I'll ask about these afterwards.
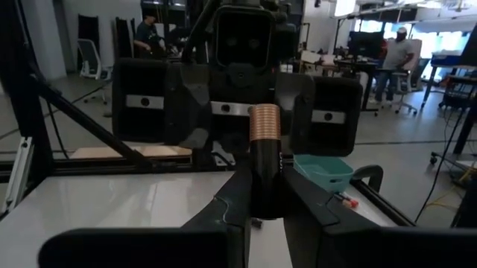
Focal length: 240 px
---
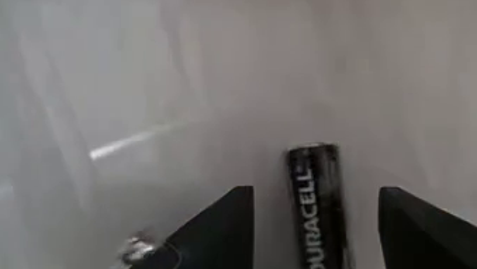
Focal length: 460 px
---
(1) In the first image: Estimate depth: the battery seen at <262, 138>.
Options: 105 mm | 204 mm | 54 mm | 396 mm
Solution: 105 mm
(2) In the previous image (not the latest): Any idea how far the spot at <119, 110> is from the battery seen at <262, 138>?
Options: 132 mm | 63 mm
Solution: 132 mm
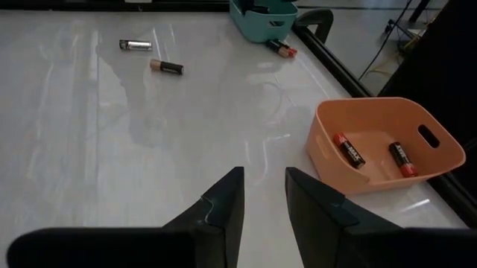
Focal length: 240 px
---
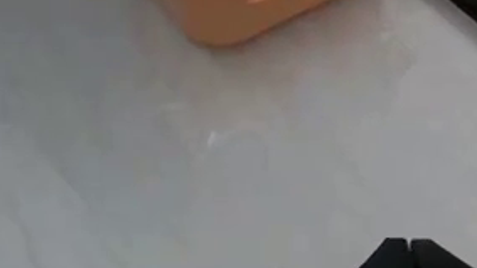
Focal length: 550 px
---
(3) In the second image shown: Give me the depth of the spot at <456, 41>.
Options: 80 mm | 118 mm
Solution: 118 mm
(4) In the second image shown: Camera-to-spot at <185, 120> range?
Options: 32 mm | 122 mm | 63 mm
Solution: 122 mm
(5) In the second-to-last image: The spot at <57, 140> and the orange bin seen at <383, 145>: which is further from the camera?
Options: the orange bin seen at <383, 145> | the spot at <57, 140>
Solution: the orange bin seen at <383, 145>
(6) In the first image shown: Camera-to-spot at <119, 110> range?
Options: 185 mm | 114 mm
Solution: 185 mm
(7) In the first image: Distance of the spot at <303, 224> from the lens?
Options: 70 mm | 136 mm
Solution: 70 mm
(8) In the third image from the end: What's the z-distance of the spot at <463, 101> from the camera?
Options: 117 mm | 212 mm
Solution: 117 mm
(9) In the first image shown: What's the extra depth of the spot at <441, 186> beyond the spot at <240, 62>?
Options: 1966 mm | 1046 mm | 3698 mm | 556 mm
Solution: 1966 mm
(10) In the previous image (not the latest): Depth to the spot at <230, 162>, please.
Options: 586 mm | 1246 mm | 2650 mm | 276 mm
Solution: 276 mm
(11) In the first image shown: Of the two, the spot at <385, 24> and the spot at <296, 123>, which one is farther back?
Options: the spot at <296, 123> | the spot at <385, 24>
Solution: the spot at <385, 24>
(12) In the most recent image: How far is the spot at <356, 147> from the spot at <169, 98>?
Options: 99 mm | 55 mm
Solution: 99 mm
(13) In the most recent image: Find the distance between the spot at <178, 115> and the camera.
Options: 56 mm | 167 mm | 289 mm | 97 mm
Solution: 289 mm
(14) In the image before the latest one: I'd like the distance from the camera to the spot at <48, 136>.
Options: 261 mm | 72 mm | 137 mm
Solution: 261 mm
